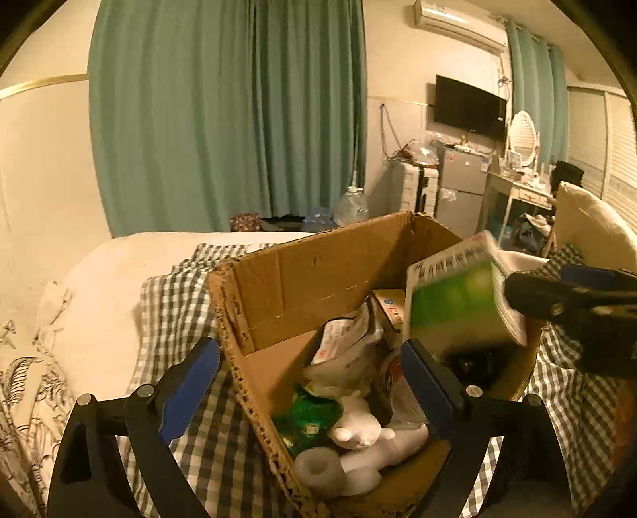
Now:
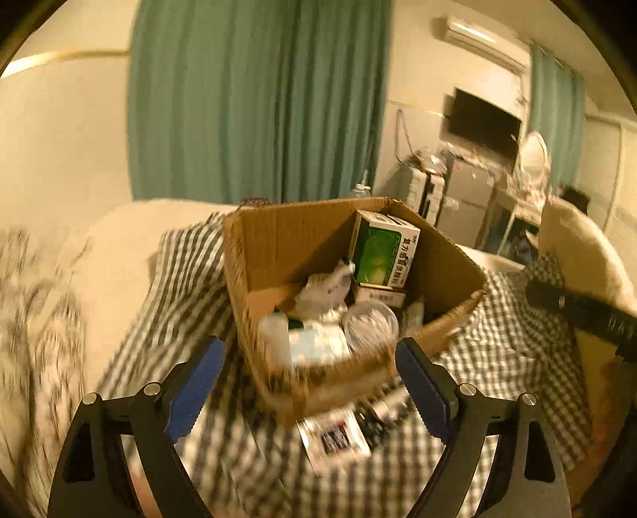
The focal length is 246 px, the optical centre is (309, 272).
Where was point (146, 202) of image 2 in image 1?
[124, 239]
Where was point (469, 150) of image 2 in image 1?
[458, 137]
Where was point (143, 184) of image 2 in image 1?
[119, 216]
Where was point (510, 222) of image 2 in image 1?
[508, 206]
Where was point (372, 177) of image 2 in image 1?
[362, 178]
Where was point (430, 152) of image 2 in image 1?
[419, 144]
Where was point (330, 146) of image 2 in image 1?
[314, 150]
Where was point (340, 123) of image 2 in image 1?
[323, 125]
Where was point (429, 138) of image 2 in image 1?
[416, 130]
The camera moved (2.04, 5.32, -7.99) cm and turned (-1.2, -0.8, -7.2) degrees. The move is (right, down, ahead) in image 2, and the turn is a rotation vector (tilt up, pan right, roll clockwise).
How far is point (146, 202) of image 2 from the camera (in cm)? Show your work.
Match in image 1: (124, 239)
Lens distortion: too large to triangulate
Depth by eye ≈ 66.4 cm
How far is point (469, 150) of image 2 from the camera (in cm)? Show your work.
Match in image 1: (458, 137)
Lens distortion: too large to triangulate
Depth by eye ≈ 158.2 cm
